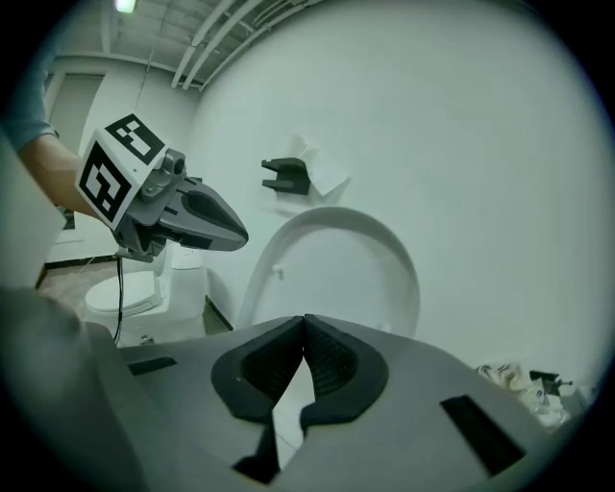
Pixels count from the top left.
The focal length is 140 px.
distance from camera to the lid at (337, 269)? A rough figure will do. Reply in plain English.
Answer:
I'd say 11 inches.
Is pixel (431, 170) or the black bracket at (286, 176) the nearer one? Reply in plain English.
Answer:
Pixel (431, 170), I think.
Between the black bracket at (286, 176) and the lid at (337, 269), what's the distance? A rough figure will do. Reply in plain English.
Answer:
It's about 16 inches.
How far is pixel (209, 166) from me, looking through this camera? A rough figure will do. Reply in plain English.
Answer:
Estimated at 37 inches.
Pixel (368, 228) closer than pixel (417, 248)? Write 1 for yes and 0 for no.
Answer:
1
